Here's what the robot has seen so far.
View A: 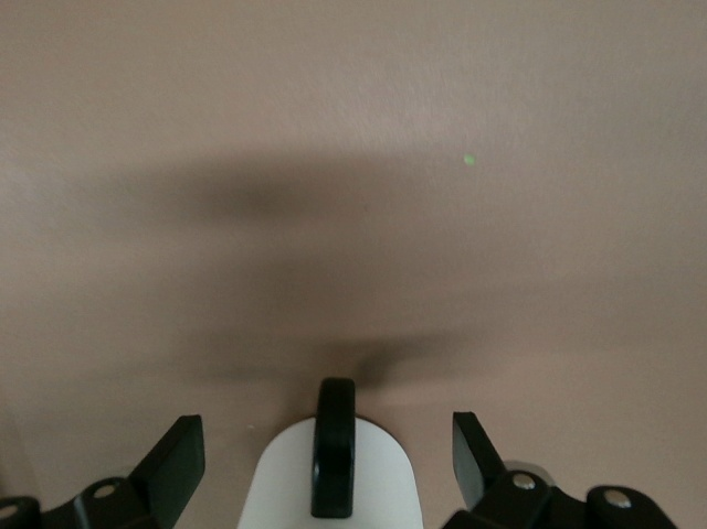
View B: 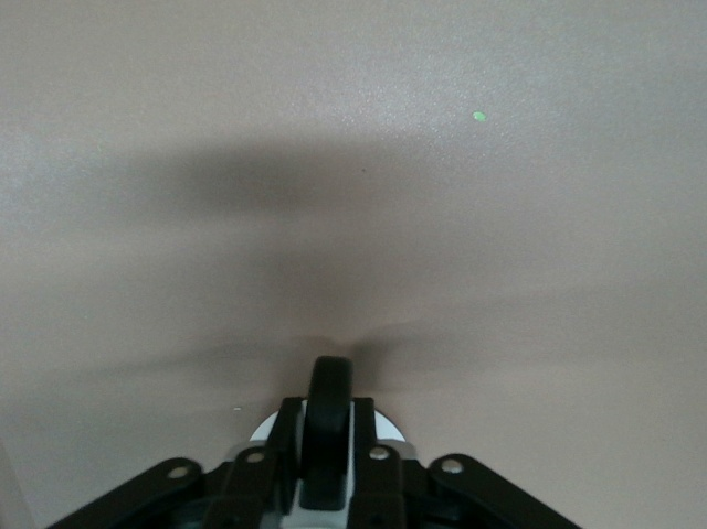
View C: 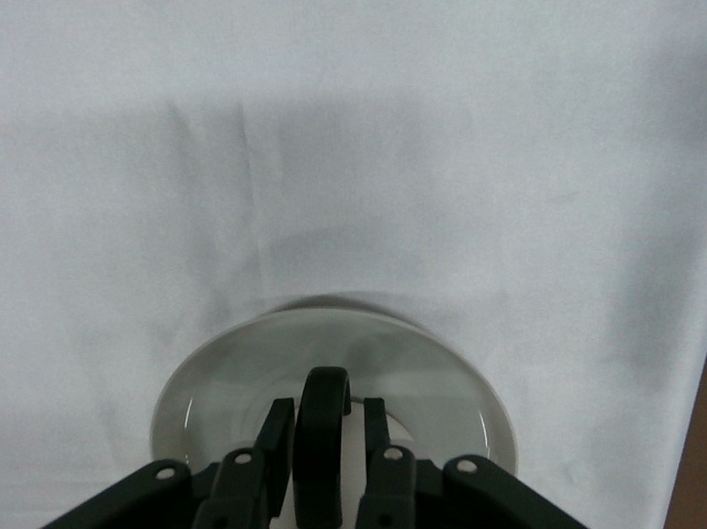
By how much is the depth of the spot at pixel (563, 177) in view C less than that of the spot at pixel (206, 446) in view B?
0.052 m
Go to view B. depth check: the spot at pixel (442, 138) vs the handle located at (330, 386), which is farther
the spot at pixel (442, 138)
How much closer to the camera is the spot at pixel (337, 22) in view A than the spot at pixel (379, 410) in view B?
0.030 m
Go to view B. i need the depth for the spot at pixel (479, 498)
0.096 m
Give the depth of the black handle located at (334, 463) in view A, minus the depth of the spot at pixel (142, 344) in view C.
-0.053 m
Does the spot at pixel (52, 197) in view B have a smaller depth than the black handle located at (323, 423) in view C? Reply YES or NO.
NO
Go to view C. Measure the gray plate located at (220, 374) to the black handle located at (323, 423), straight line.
0.081 m
